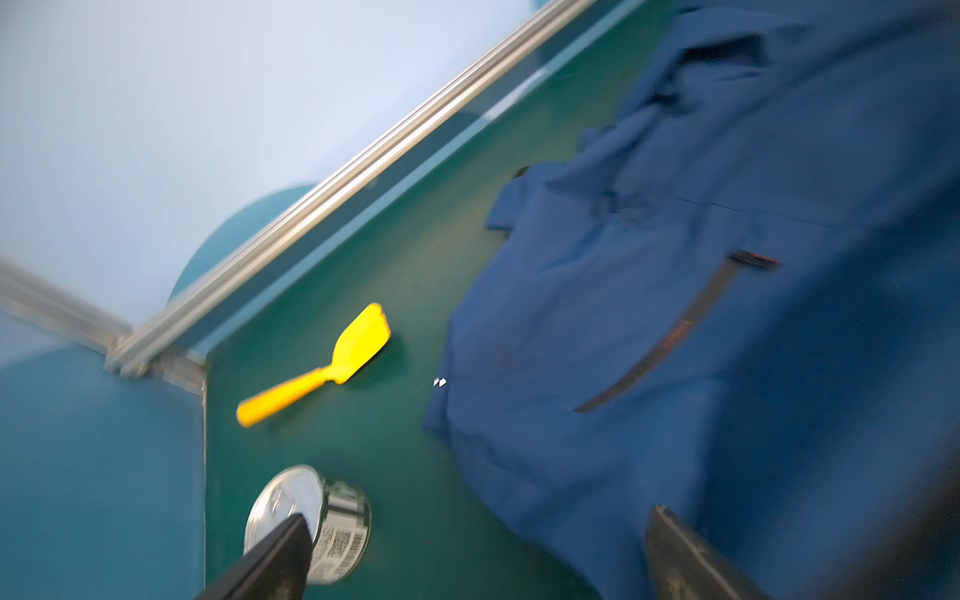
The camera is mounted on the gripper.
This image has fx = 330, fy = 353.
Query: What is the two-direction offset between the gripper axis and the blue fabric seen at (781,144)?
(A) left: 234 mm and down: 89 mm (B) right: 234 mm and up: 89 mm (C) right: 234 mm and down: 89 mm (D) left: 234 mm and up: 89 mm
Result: B
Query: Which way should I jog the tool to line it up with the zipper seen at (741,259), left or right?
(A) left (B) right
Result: B
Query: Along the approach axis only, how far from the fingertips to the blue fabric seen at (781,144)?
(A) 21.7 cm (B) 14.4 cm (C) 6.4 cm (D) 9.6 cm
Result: A
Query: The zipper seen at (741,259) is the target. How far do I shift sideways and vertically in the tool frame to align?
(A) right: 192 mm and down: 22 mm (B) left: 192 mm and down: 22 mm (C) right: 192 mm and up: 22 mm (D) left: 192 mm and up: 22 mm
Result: C
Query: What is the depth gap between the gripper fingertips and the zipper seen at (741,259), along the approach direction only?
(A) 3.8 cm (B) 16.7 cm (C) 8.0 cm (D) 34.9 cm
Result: B
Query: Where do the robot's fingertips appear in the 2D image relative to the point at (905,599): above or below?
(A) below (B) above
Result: B
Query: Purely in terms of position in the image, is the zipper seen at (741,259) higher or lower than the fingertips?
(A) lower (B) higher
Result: B
